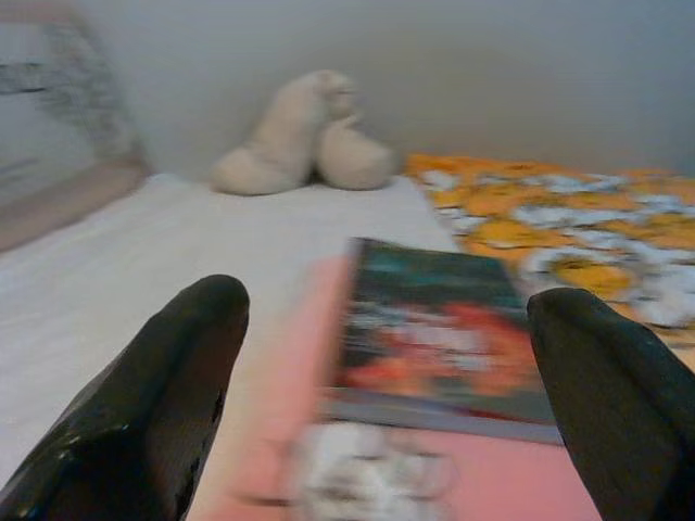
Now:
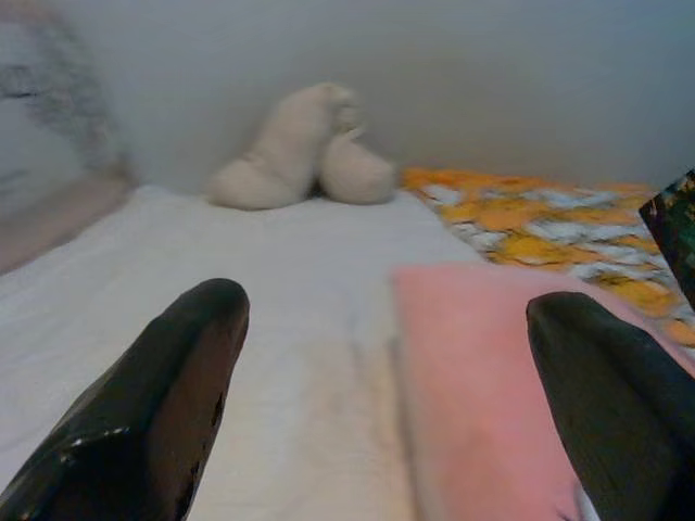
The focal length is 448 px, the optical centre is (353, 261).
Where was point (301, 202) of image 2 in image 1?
[297, 188]
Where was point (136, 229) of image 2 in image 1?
[136, 212]
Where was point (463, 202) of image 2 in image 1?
[456, 187]
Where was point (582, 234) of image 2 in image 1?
[565, 219]
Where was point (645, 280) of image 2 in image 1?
[608, 264]
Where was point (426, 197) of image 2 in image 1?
[421, 182]
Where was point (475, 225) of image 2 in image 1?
[460, 210]
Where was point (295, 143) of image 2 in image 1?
[291, 131]
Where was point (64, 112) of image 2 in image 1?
[77, 105]
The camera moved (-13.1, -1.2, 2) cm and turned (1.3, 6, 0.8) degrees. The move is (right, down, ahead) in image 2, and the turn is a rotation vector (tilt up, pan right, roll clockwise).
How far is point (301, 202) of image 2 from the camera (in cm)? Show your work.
Match in image 1: (297, 188)
Lens distortion: small
Corrected for the turn = (297, 188) rotated by (-1.3, -6, -0.8) degrees = (248, 198)
Parallax in x = 248 - 301 = -53 px
Pixels from centre = 248 - 353 = -105 px
Depth = (focal length · move right - pixels from centre · move ahead) / parallax = (448 · (-13.1) - (-105) · 2) / (-53) = (-5868.8 - (-210)) / (-53) = -5658.8 / (-53) = 106.8 cm
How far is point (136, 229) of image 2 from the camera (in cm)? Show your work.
Match in image 1: (136, 212)
Lens distortion: small
Corrected for the turn = (136, 212) rotated by (-1.3, -6, -0.8) degrees = (75, 223)
Parallax in x = 75 - 136 = -61 px
Pixels from centre = 75 - 353 = -278 px
Depth = (focal length · move right - pixels from centre · move ahead) / parallax = (448 · (-13.1) - (-278) · 2) / (-61) = (-5868.8 - (-556)) / (-61) = -5312.8 / (-61) = 87.1 cm
